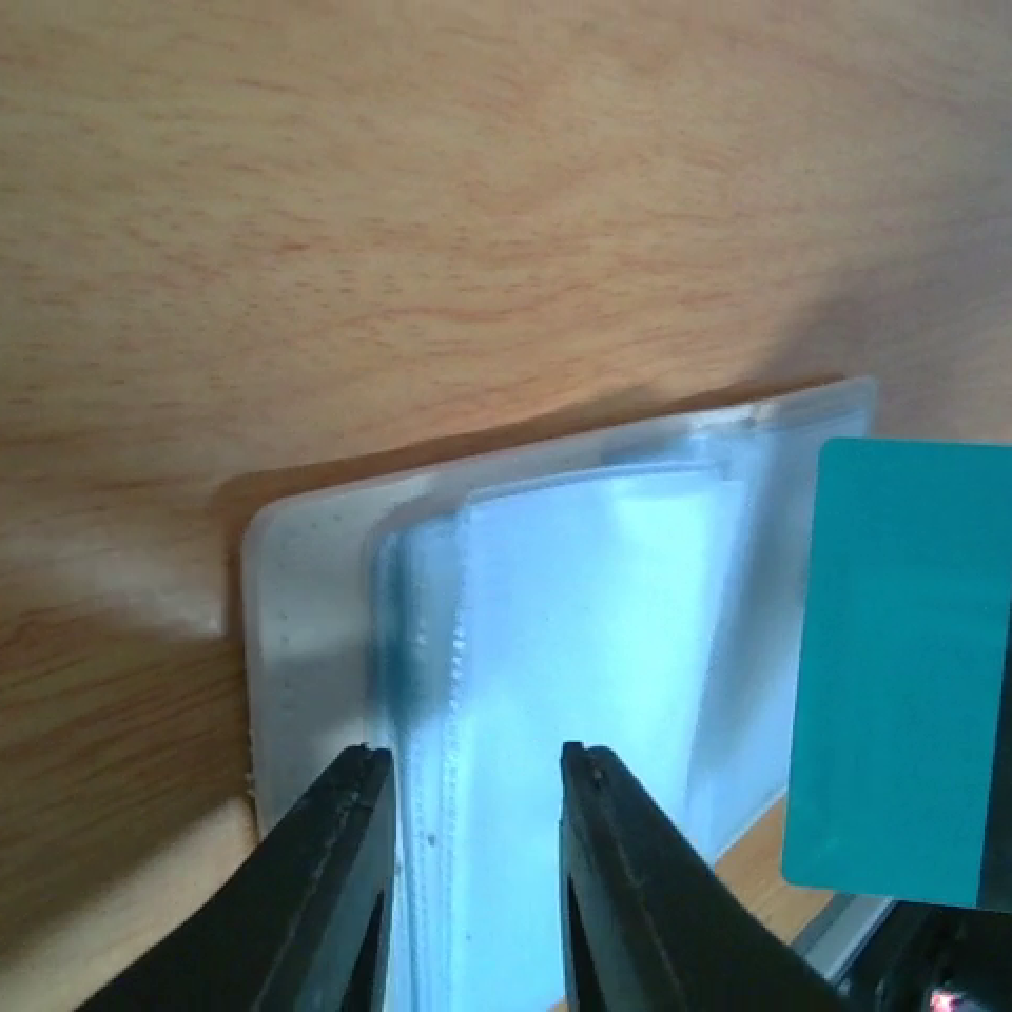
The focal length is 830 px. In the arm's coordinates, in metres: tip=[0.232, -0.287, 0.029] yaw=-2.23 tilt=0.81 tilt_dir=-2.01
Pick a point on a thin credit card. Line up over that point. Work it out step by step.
Thin credit card: pixel (949, 736)
Where the gripper would land: (400, 743)
Offset right in the image ≈ 0.093 m
Offset up in the image ≈ -0.023 m
Image right, in the arm's axes = (cos(yaw), sin(yaw)) = (cos(-2.23), sin(-2.23)) = (-0.612, -0.790)
Image up, in the arm's axes = (-sin(yaw), cos(yaw)) = (0.790, -0.612)
Move = offset right × image right + offset up × image up = 0.093 × (-0.612, -0.790) + (-0.023) × (0.790, -0.612) = (-0.075, -0.059) m
New position = tip + move = (0.232, -0.287) + (-0.075, -0.059) = (0.157, -0.346) m
Distance to move = √((-0.075)² + (-0.059)²) = 0.095 m
Already lined up (within 0.02 m)? 0.095 ≥ 0.02, so no
